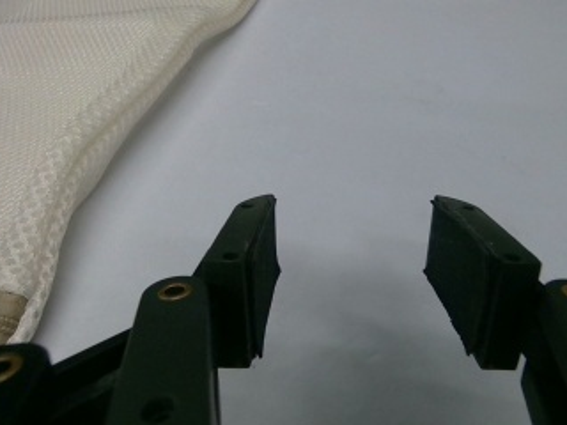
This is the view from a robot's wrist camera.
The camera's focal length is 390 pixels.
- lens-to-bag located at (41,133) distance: 19.9 cm.
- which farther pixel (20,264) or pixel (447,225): Pixel (20,264).
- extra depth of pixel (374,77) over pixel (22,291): 8.2 cm.
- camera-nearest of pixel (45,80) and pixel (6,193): Pixel (6,193).
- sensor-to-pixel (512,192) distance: 15.2 cm.
